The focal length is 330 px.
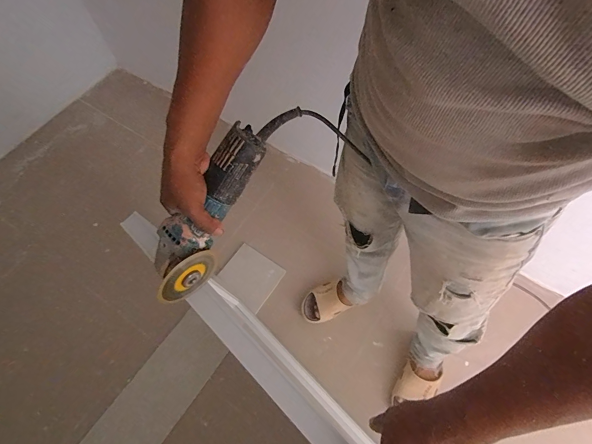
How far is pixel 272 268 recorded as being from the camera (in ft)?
3.81

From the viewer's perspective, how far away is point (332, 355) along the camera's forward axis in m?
1.03

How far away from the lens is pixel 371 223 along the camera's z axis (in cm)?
68.0

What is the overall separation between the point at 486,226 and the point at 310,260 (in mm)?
816

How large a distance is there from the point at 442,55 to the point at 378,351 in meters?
0.97

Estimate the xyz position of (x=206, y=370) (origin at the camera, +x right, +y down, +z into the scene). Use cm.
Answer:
(-28.4, 47.2, 105.1)

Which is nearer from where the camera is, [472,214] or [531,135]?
[531,135]

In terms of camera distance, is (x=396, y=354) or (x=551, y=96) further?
(x=396, y=354)

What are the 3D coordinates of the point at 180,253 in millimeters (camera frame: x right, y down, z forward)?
(-162, 44, 461)

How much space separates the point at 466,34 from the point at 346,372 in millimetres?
978

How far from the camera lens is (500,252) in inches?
17.53

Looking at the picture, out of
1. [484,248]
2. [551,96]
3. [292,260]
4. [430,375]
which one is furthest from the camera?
[292,260]

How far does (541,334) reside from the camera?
0.955 feet

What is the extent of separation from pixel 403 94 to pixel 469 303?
0.41 metres

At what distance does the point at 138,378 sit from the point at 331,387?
58.0 cm

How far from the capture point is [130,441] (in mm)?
939

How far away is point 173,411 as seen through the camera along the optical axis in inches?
39.04

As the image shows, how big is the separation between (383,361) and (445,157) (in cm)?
87.3

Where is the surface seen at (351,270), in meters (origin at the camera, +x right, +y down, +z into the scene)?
(0.160, 0.138, 0.947)

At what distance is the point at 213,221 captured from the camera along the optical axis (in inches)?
17.52

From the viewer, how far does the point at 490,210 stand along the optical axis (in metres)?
0.38

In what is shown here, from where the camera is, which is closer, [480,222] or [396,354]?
[480,222]

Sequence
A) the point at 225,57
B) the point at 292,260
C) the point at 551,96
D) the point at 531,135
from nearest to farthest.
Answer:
the point at 551,96 → the point at 531,135 → the point at 225,57 → the point at 292,260
